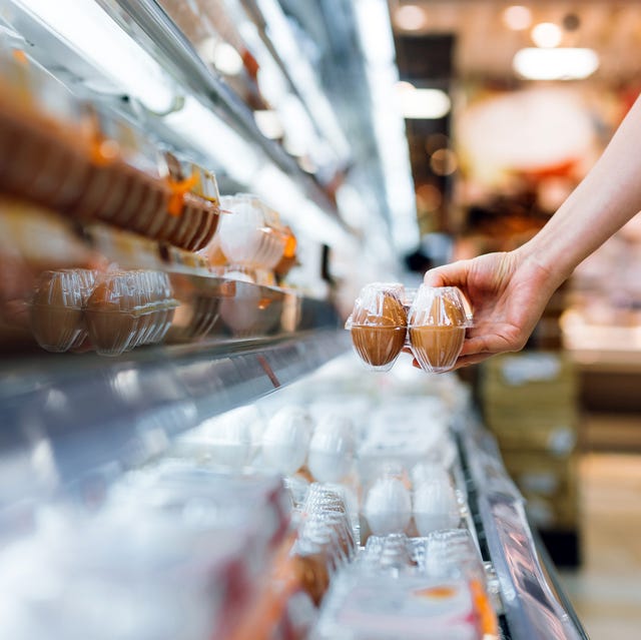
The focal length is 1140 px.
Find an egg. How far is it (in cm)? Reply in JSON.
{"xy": [437, 328], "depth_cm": 90.9}
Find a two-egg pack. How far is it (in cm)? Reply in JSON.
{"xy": [409, 326], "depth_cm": 92.6}
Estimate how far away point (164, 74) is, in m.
0.960
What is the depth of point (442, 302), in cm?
91.6
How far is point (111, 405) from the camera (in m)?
0.621
